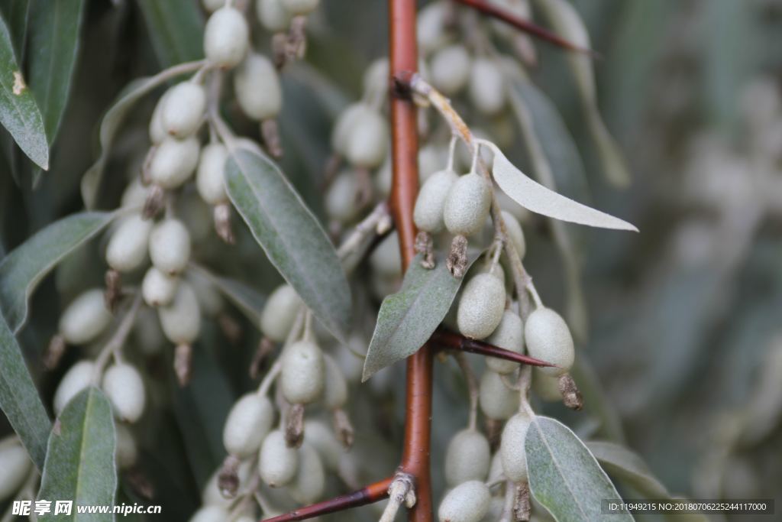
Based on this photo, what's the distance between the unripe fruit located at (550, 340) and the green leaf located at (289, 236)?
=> About 5.1 centimeters, straight-line.
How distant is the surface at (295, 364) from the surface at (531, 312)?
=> Approximately 4.1 centimeters.
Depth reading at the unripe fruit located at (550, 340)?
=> That's 22.4 centimeters.
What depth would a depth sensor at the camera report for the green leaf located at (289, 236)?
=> Estimated at 24.7 centimeters.
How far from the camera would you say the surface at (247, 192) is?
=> Maybe 25.0 centimeters.
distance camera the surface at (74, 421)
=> 24.2 centimeters from the camera.
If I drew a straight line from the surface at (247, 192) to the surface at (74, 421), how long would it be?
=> roughly 4.9 centimeters
